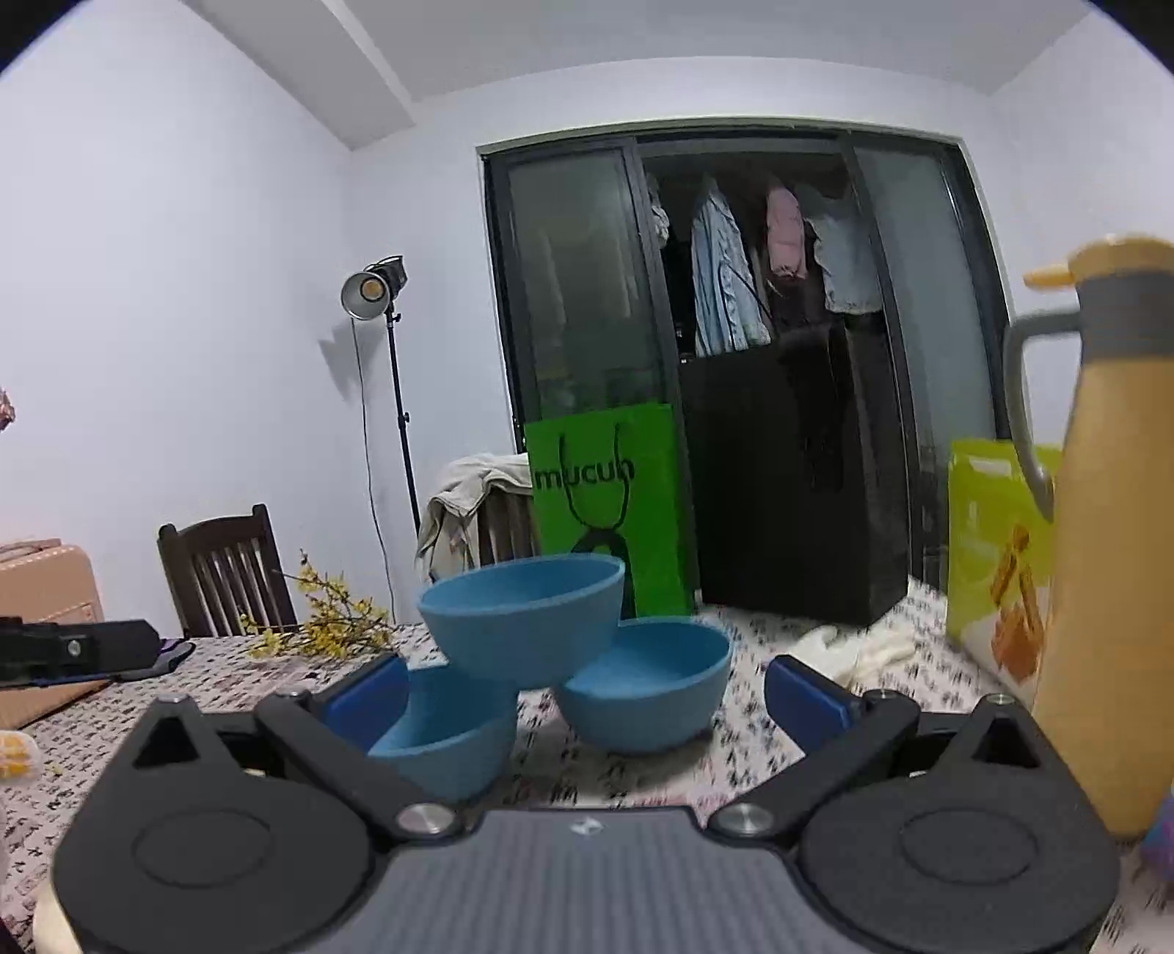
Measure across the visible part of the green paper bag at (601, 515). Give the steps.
Real size: about 18.5 cm
Opposite edges: (537, 522), (681, 507)
Size in pixels = sqrt((681 - 537)^2 + (522 - 507)^2) = 145 px
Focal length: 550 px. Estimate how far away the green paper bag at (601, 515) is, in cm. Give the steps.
Distance = focal length * real size / size in pixels = 550 * 18.5 / 145 = 70.2 cm
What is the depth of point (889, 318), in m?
2.038
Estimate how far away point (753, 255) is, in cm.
256.0
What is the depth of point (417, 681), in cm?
43.7
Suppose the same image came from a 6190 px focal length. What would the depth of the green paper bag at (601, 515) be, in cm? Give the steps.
Distance = focal length * real size / size in pixels = 6190 * 18.5 / 145 = 789.8 cm
